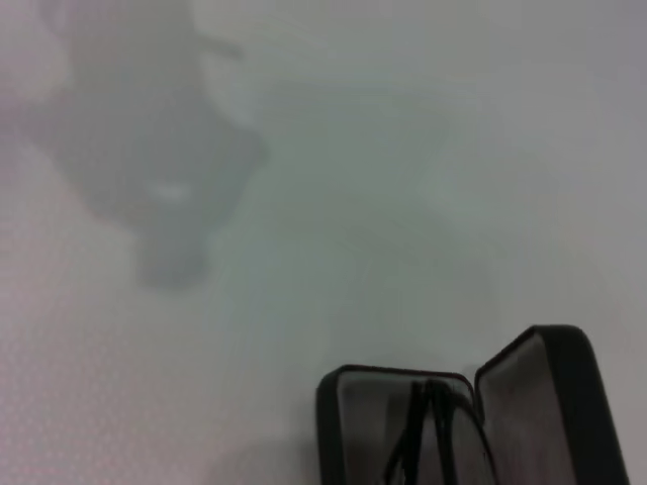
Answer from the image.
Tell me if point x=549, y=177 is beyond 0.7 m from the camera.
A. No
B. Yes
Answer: A.
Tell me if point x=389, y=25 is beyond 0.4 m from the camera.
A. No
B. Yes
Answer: A.
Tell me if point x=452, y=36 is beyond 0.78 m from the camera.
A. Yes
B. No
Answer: B.
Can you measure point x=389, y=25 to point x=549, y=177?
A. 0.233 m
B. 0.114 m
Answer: B.
